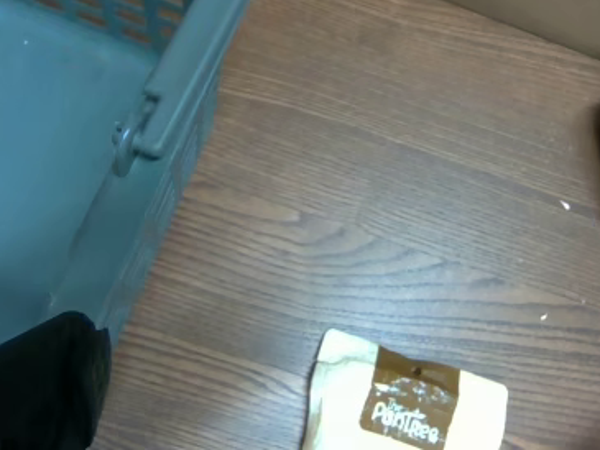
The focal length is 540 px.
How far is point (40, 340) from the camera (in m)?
0.083
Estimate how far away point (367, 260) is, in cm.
45.0
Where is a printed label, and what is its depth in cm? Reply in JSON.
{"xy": [411, 399], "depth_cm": 40.4}
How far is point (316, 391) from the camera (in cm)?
40.9
